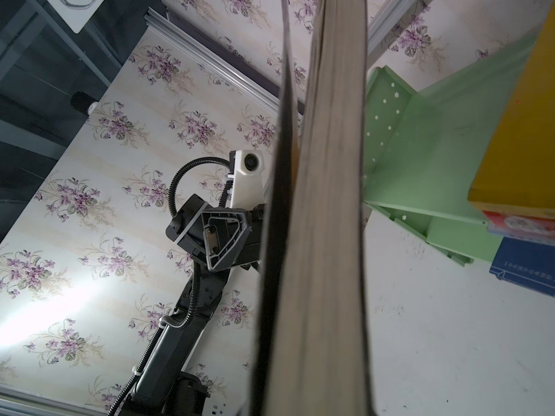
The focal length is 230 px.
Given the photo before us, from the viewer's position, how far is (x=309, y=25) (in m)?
0.57

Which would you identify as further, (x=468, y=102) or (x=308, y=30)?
(x=308, y=30)

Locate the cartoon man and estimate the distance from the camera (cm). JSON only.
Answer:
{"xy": [543, 126], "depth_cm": 11.9}

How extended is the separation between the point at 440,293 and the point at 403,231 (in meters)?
0.21

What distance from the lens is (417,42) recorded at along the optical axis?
0.46 metres

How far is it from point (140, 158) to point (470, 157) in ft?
2.75

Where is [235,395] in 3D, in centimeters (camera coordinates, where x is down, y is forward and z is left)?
(58.9, 80.7, 13.5)

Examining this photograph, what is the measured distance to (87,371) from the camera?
2.374 ft

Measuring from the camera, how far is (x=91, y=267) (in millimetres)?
739

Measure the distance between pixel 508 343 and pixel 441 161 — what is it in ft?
1.01

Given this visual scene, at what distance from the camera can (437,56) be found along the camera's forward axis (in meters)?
0.46

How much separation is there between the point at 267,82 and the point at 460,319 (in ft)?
2.78

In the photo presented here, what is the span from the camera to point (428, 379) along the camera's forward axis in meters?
0.41

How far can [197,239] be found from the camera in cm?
37.4

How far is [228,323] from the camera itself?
80.7 cm

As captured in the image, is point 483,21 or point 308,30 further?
point 308,30

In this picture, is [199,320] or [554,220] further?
[199,320]

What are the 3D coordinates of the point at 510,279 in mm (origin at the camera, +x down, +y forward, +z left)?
(79, 247, -275)
